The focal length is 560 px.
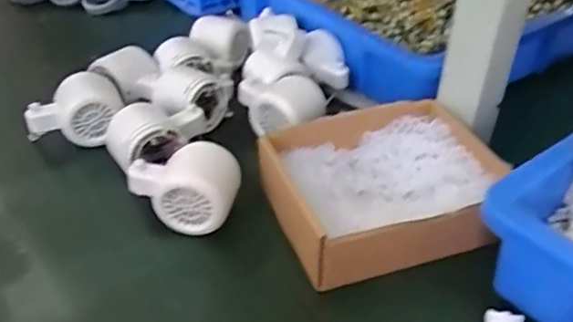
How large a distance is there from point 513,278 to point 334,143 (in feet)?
0.615

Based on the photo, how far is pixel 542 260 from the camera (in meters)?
0.349

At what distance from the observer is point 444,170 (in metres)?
0.462

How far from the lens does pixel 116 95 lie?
54.6 centimetres

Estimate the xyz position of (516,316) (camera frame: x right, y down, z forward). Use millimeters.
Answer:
(148, 100, 363)

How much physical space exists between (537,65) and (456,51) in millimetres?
219

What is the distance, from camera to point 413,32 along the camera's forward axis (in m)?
0.721

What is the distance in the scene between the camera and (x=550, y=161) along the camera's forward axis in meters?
0.368

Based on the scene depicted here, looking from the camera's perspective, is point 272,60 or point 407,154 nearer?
point 407,154

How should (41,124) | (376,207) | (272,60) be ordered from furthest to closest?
(272,60) > (41,124) > (376,207)

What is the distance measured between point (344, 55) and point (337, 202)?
0.672 feet

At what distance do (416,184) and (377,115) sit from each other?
0.072m

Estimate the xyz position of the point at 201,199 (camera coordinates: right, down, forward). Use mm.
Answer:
(-63, 28, 419)

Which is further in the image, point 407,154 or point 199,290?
point 407,154

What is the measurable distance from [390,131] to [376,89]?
110 millimetres

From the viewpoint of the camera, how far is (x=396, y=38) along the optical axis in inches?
28.23

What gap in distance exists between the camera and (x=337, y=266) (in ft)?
1.262

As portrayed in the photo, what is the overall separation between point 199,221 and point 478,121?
0.250m

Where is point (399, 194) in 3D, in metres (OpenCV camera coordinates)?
(0.093, 0.028, 0.464)

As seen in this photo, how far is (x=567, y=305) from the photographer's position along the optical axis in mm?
342

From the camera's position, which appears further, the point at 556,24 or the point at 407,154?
the point at 556,24

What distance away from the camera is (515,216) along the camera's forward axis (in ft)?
1.155

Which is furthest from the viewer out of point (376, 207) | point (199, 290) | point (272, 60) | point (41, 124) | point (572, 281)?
point (272, 60)
